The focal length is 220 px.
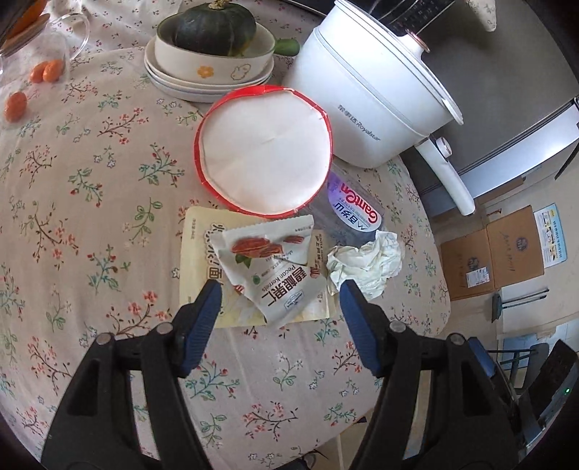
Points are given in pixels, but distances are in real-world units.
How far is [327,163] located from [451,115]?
0.566 feet

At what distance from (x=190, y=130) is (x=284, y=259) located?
170mm

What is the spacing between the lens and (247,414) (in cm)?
14.8

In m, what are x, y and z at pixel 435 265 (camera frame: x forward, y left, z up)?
(0.346, -0.296, -0.072)

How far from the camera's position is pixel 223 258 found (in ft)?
0.507

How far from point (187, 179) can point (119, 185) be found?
0.069 metres

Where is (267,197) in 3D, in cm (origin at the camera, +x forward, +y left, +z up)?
(19.0, 1.1, 2.6)

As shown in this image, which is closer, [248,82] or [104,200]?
[104,200]

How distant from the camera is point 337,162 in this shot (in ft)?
0.975

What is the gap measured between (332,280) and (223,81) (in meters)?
0.235

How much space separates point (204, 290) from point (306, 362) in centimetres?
14.9

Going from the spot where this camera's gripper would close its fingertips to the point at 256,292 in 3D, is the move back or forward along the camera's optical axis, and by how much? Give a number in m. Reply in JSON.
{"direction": "forward", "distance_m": 0.035}

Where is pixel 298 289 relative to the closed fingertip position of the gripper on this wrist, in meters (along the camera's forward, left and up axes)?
(0.046, -0.015, -0.015)

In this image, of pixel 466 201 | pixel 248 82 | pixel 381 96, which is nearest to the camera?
pixel 381 96

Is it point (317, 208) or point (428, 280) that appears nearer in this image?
point (317, 208)

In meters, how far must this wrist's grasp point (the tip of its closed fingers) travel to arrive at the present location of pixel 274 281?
0.047

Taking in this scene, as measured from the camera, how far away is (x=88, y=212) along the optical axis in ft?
0.472

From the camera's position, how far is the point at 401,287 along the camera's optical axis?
280 mm

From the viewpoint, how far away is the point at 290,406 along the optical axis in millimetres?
165

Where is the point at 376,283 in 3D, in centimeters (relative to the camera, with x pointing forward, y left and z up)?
(20.1, -9.6, -5.6)

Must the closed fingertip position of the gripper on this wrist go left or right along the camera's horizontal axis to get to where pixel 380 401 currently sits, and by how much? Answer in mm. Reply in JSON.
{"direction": "right", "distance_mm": 29}

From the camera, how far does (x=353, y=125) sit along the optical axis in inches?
8.99

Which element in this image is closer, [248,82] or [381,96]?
[381,96]

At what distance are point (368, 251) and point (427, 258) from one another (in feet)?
0.792

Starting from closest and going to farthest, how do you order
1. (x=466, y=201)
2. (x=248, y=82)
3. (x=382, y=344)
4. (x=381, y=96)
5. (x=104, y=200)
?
1. (x=382, y=344)
2. (x=104, y=200)
3. (x=381, y=96)
4. (x=248, y=82)
5. (x=466, y=201)

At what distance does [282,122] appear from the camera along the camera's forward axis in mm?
165

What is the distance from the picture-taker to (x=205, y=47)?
164mm
